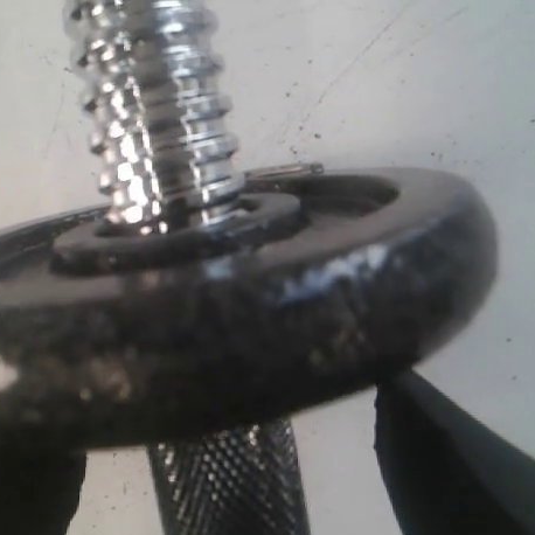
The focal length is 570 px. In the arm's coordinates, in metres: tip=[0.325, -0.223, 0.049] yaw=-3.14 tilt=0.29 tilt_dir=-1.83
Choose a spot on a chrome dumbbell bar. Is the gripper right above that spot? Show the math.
Chrome dumbbell bar: pixel (226, 490)
Where the gripper would land: (231, 407)
Error right in the picture ≈ -0.004 m
Error up in the picture ≈ -0.002 m
Picture right, in the arm's axes = (cos(yaw), sin(yaw)) = (cos(-3.14), sin(-3.14)) = (-1.000, -0.002)
Picture up, in the arm's axes = (-sin(yaw), cos(yaw)) = (0.002, -1.000)
Move = error right × picture right + error up × picture up = -0.004 × (-1.000, -0.002) + (-0.002) × (0.002, -1.000) = (0.004, 0.002) m
New position = tip + move = (0.325, -0.223) + (0.004, 0.002) = (0.329, -0.221) m
Length of the move = √(0.004² + 0.002²) = 0.004 m
Lined up (within 0.02 m)? 0.004 < 0.02, so yes
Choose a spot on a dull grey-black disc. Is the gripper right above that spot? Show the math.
Dull grey-black disc: pixel (178, 338)
Where the gripper would land: (231, 407)
Error right in the picture ≈ -0.011 m
Error up in the picture ≈ 0.030 m
Picture right, in the arm's axes = (cos(yaw), sin(yaw)) = (cos(-3.14), sin(-3.14)) = (-1.000, -0.002)
Picture up, in the arm's axes = (-sin(yaw), cos(yaw)) = (0.002, -1.000)
Move = error right × picture right + error up × picture up = -0.011 × (-1.000, -0.002) + 0.030 × (0.002, -1.000) = (0.011, -0.030) m
New position = tip + move = (0.325, -0.223) + (0.011, -0.030) = (0.336, -0.253) m
Length of the move = √(0.011² + (-0.030)²) = 0.032 m
Lined up (within 0.02 m)? 0.032 ≥ 0.02, so no
